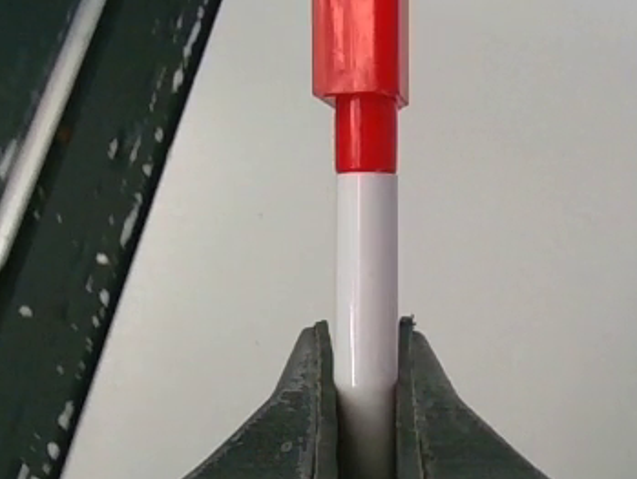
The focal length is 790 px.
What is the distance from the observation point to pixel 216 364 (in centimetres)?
34.4

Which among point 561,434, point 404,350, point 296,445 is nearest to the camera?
point 296,445

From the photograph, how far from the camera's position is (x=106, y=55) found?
389mm

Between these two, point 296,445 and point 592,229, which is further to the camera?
point 592,229

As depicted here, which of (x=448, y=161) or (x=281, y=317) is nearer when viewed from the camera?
(x=281, y=317)

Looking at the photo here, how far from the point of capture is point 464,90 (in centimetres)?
39.0

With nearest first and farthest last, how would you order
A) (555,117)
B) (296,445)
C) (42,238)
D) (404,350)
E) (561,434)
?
(296,445) → (404,350) → (561,434) → (42,238) → (555,117)

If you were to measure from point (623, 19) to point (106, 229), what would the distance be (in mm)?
282

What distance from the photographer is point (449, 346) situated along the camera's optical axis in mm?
348

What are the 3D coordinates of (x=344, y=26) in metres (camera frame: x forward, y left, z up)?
(0.110, -0.004, 0.029)

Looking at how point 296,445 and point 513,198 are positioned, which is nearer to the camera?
point 296,445

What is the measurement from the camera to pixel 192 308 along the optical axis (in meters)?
0.351

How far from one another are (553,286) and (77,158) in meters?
0.227

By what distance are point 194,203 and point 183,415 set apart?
96mm

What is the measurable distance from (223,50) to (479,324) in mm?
182

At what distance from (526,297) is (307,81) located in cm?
14.8

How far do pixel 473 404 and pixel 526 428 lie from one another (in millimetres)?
25

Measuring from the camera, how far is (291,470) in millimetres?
85

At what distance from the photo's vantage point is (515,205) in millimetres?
371

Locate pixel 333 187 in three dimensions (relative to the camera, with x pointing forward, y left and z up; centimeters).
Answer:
(37.2, -0.8, 2.4)

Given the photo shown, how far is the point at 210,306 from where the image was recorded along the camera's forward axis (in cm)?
35.2

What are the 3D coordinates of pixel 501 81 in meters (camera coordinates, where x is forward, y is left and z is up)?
(0.392, -0.092, 0.079)

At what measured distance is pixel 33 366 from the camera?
34.0 centimetres
